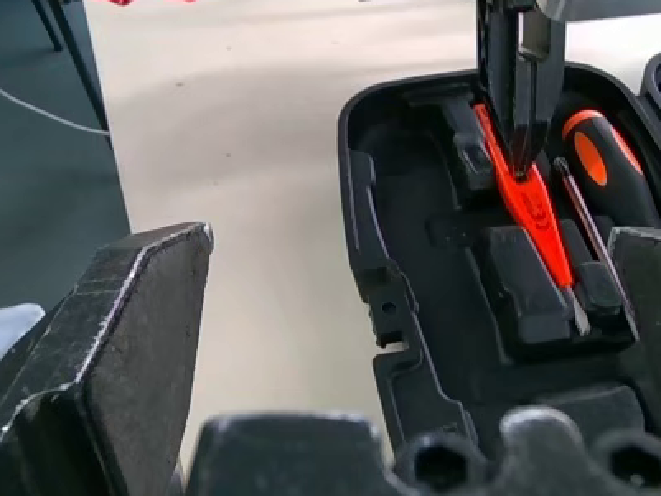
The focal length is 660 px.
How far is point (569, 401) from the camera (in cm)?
21.4
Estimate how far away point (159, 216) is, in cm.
28.1
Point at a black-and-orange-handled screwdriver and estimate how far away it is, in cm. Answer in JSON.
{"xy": [602, 162], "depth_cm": 27.0}
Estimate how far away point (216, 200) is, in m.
0.287
